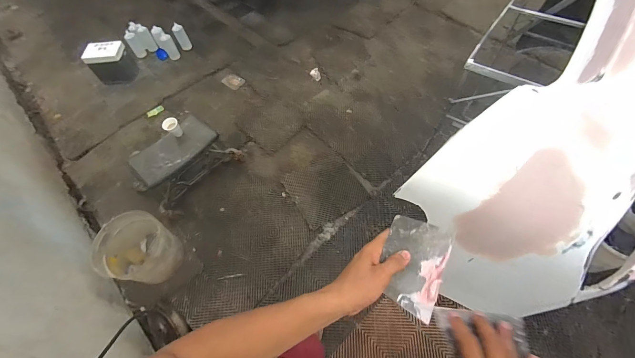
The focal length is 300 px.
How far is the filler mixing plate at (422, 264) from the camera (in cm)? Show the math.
Endpoints: (425, 222), (400, 306)
Physical size ~ 13.5 cm
Size in the image = sqrt((425 - 400)**2 + (306 - 222)**2) = 88 px
Depth = focal length * physical size / size in the image = 300 * 13.5 / 88 = 46.0 cm
